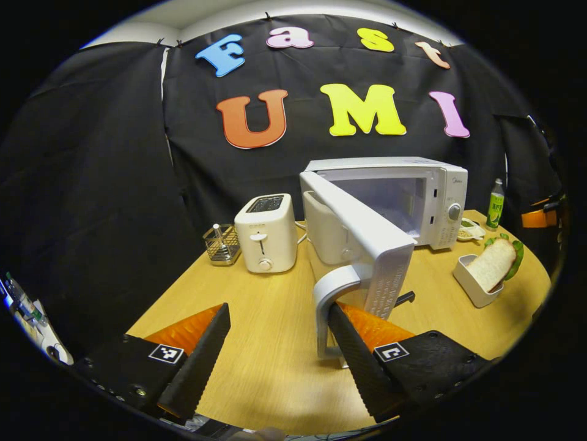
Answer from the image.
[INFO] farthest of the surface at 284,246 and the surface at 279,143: surface at 279,143
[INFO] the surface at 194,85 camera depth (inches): 22.5
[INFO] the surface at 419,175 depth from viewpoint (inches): 14.3
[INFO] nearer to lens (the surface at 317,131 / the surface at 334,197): surface at 334,197
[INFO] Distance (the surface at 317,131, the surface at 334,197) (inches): 24.3
